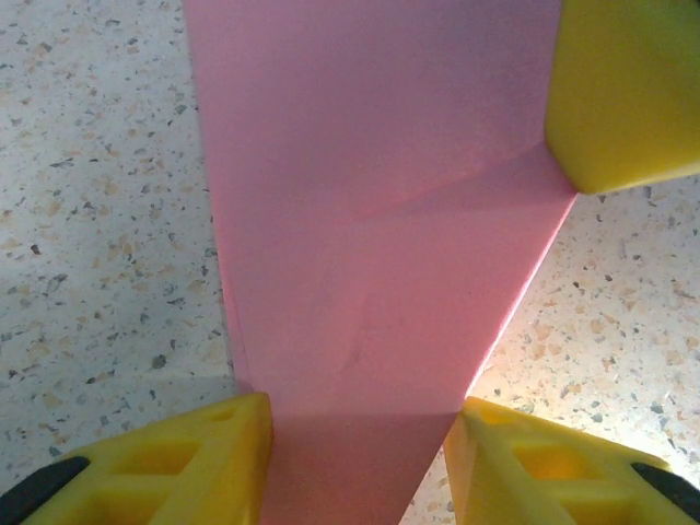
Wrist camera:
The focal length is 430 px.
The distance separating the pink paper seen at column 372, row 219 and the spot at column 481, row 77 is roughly 2.2 inches.
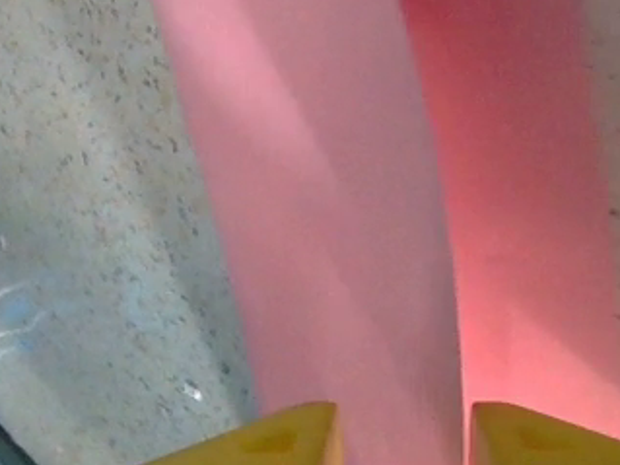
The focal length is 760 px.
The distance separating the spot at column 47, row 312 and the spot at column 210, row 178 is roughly 6.9 inches.
